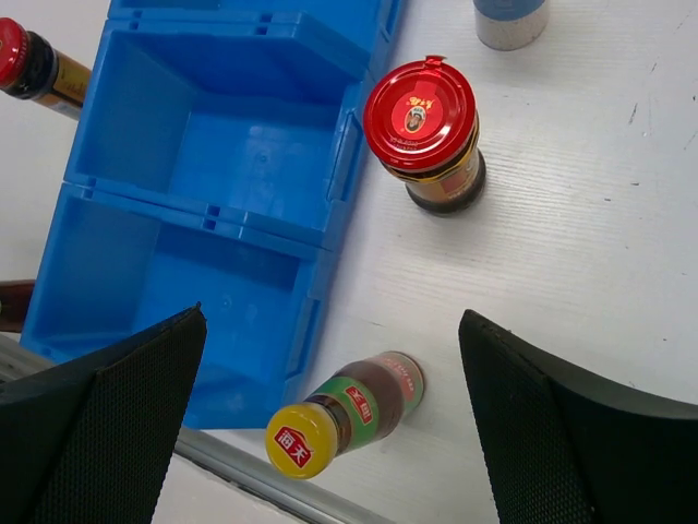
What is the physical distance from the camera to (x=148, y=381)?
0.107 meters

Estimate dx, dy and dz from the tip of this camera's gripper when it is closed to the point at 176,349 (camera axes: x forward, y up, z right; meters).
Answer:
(-0.026, -0.007, -0.044)

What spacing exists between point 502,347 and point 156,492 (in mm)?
99

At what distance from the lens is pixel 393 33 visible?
0.385 meters

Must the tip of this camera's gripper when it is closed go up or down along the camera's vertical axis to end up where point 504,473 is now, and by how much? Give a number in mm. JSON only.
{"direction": "down", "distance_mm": 34}

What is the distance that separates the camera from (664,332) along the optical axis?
306 mm

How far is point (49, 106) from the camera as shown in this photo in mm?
449

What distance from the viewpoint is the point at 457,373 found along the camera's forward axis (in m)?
0.354

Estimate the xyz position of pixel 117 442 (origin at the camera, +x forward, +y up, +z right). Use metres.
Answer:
(0.092, -0.038, -0.051)

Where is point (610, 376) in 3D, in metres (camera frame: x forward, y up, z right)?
(0.315, -0.080, 0.194)

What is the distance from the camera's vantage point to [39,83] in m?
0.413

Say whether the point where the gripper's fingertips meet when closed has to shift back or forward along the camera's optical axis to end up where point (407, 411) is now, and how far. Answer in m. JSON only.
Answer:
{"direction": "forward", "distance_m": 0.159}

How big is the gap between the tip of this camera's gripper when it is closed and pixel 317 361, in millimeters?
259

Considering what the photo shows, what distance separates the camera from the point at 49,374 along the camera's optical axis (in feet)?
0.286

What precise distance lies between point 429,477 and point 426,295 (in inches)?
5.97

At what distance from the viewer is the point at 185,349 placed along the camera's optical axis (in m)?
0.131

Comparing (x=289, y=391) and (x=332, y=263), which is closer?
(x=289, y=391)

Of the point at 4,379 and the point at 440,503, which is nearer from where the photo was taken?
the point at 440,503

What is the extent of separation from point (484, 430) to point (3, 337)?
0.661 meters

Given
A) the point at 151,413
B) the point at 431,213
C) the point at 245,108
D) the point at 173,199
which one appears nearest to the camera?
the point at 151,413

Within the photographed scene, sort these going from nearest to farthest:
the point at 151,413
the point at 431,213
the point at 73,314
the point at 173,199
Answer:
the point at 151,413 → the point at 173,199 → the point at 431,213 → the point at 73,314

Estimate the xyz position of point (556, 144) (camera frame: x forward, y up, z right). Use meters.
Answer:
(0.344, 0.100, 0.168)

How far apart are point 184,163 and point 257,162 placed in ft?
0.311

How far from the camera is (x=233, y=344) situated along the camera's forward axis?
0.429m

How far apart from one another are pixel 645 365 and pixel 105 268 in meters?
0.480

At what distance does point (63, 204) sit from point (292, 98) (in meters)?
0.233

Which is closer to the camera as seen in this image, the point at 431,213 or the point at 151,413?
the point at 151,413
